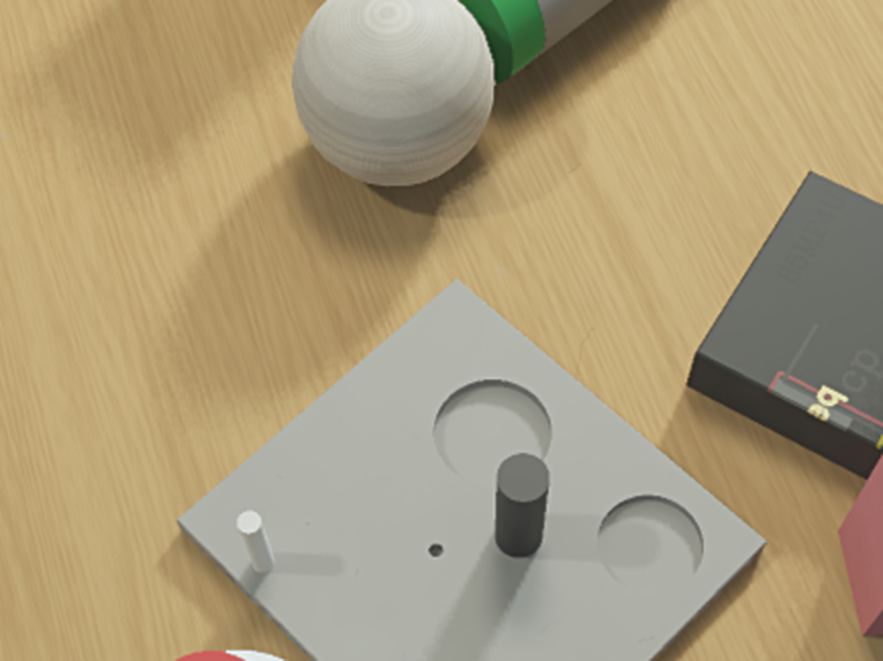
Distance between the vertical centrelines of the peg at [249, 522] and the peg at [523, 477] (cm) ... 7.8
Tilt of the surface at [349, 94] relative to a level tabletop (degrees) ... 50
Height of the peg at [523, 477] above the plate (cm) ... 4.3
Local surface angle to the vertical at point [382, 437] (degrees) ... 90
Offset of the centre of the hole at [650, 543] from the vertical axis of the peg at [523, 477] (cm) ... 4.0
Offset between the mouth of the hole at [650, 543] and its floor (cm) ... 0.4
